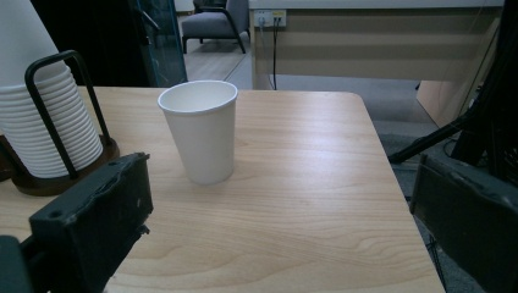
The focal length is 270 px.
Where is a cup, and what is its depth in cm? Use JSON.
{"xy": [200, 131], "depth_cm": 23.6}
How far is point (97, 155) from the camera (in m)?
0.303
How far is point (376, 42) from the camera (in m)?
1.364
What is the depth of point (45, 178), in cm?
27.7
